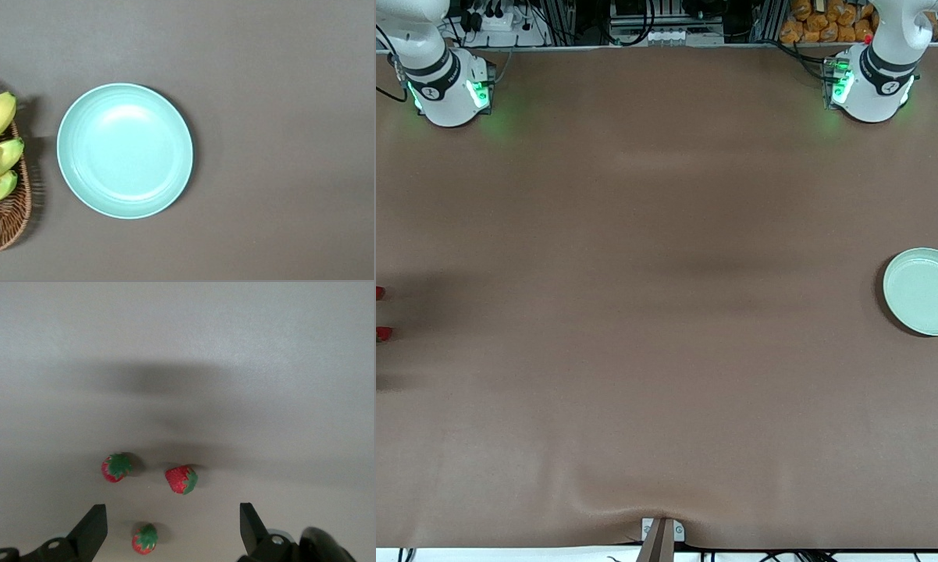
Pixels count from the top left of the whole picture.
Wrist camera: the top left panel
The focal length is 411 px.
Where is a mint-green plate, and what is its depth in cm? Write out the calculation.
Location: (125, 150)
Endpoints: (75, 101), (175, 200)
Apparent size = sqrt((175 - 75)^2 + (200 - 101)^2) = 141 px
Physical size ≈ 20.0 cm
Distance = focal length * physical size / apparent size = 411 * 20.0 / 141 = 58.3 cm
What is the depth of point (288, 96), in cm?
58.5
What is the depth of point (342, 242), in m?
0.63
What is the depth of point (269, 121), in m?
0.59
